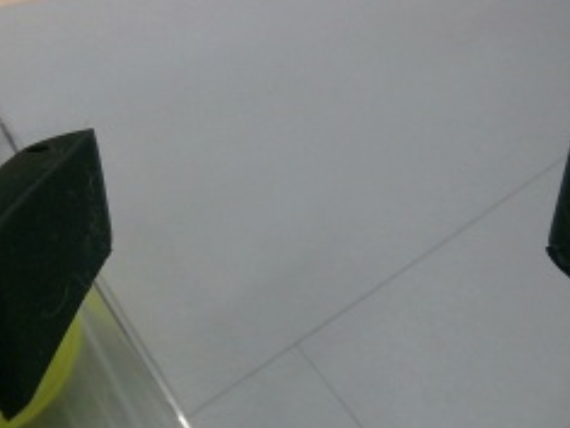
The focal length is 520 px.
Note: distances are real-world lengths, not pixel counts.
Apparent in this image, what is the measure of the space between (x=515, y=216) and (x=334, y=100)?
123 millimetres

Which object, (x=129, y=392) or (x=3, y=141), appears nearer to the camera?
(x=129, y=392)

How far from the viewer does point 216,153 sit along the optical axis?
27.5cm

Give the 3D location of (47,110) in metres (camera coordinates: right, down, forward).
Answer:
(-0.129, -0.056, 0.284)

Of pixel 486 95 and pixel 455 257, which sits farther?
pixel 486 95

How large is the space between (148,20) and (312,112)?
13.6 cm

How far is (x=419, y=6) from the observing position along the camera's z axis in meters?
0.398

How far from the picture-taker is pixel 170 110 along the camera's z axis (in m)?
0.293

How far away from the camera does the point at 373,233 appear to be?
25.4 centimetres

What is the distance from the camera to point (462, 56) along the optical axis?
14.16 inches

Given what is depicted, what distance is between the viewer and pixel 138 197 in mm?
251

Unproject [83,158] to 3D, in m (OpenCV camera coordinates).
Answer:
(-0.033, -0.009, 0.087)

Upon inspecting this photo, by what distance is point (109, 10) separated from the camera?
13.89 inches

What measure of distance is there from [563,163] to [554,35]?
5.90 inches

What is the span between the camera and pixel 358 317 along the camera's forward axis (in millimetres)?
224

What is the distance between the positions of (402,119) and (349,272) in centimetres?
11.7

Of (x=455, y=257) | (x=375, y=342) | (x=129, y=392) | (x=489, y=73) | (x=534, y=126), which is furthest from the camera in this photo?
(x=489, y=73)

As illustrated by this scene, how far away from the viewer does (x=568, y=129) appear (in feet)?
1.062

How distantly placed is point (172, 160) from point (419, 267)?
13.3 centimetres

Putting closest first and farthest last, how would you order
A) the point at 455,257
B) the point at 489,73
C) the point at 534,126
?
the point at 455,257
the point at 534,126
the point at 489,73

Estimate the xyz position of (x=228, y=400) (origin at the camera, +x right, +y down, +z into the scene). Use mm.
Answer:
(-21, 69, 196)

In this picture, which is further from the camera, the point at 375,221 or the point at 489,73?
the point at 489,73

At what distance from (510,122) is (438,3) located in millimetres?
137
